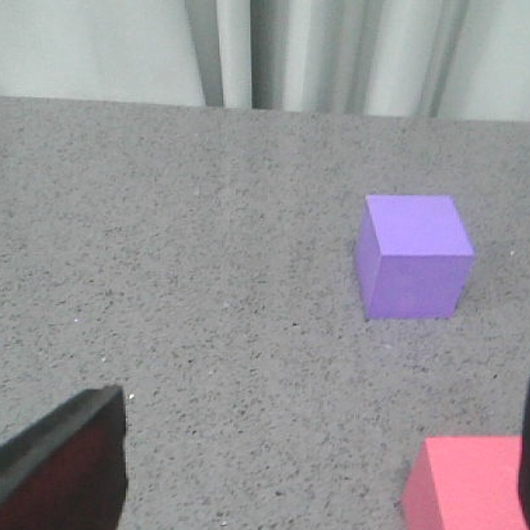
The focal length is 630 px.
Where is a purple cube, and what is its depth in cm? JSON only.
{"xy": [413, 253], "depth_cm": 39.0}
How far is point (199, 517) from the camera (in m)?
0.320
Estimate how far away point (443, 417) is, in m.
0.378
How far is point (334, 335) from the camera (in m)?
0.415
